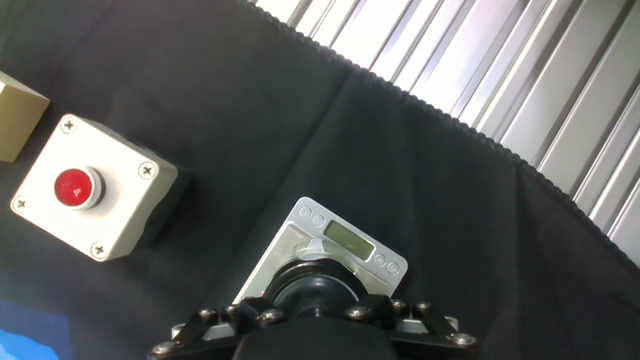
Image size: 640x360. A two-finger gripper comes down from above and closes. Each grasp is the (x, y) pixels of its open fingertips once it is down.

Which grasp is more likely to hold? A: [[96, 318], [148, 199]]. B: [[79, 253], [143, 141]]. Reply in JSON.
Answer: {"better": "B", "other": "finger_hits_object"}

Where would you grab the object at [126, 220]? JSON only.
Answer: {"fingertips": [[64, 246], [130, 132]]}

